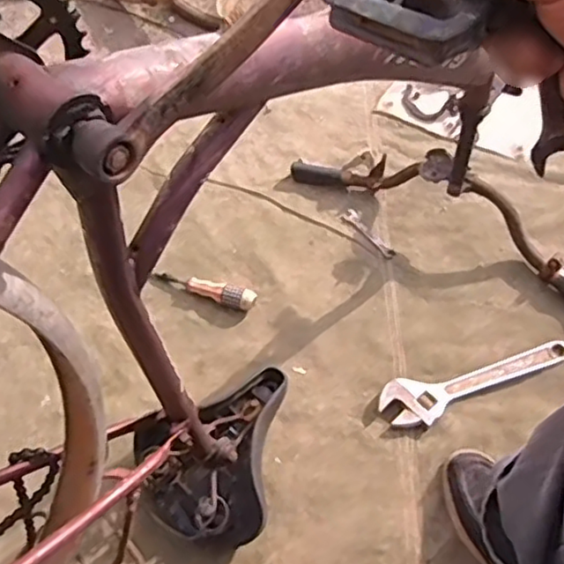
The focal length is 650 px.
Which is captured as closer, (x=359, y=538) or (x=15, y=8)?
(x=359, y=538)

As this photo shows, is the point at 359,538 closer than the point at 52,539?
No

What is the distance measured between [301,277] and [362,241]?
0.408 feet

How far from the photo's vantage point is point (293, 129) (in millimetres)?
1233

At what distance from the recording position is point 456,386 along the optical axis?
92.1 centimetres

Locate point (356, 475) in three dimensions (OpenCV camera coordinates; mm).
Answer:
(99, 259, 871)

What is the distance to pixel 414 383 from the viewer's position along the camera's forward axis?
92.7cm

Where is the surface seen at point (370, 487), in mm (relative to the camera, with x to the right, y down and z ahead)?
(117, 271, 859)

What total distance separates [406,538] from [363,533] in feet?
0.18

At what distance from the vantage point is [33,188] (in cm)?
35.8

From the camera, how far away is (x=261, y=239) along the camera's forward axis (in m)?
1.09

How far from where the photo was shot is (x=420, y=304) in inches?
39.56

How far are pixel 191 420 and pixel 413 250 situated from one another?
535mm

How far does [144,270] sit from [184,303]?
0.52 m

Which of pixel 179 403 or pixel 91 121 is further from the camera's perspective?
pixel 179 403

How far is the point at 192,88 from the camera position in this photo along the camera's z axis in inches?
13.49

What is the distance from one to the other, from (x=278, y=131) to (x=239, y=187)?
15.5 centimetres

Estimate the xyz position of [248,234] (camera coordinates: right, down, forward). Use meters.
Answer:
(-0.057, -0.079, 1.094)

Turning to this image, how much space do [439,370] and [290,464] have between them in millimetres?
257

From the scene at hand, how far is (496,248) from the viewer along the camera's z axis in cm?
103.0

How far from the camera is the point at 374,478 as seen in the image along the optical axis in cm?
86.1

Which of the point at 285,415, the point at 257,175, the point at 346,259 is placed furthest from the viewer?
the point at 257,175

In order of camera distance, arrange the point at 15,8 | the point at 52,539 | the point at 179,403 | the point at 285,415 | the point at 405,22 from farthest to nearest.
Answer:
the point at 15,8
the point at 285,415
the point at 179,403
the point at 52,539
the point at 405,22
